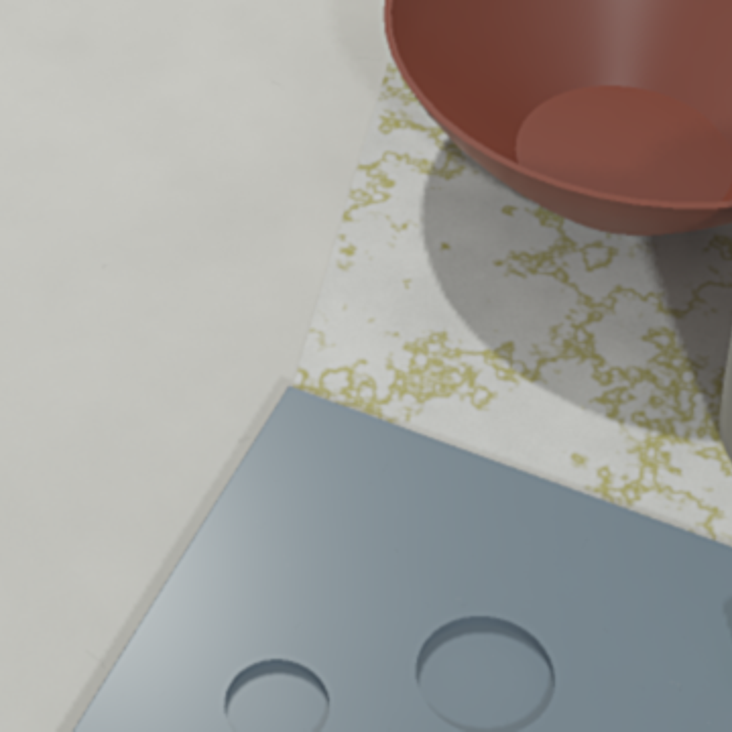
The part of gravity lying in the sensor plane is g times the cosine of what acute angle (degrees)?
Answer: 48
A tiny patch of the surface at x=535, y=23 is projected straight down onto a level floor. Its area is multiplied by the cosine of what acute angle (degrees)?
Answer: 47
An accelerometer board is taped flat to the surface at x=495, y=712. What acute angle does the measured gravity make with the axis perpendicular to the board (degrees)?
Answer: 0
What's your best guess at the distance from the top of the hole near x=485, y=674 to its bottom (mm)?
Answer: 4
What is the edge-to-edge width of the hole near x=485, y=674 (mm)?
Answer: 36
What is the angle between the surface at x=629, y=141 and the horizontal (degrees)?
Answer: 0
